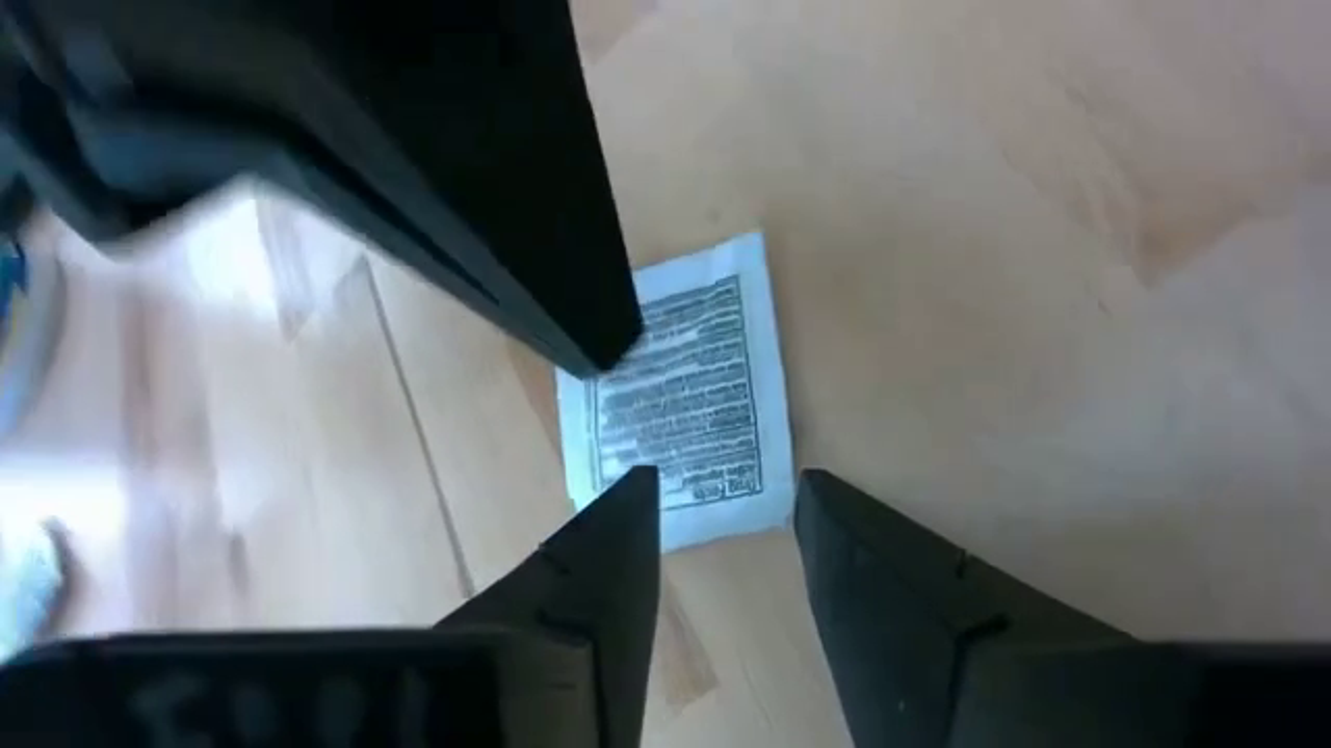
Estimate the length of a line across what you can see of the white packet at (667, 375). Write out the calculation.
Physical span ≈ 4.7 cm
Edge pixels: (653, 265), (691, 545)
Span in pixels = √((691 - 653)² + (545 - 265)²) = 283 px
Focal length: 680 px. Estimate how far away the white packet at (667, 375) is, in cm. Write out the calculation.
Distance from the camera = focal length × physical span / span in pixels = 680 × 4.7 / 283 = 11.3 cm
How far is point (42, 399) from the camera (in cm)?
24.3
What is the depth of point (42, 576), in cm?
21.4
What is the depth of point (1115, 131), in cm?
8.3
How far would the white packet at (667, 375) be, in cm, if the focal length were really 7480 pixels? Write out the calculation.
Distance from the camera = focal length × physical span / span in pixels = 7480 × 4.7 / 283 = 124.2 cm
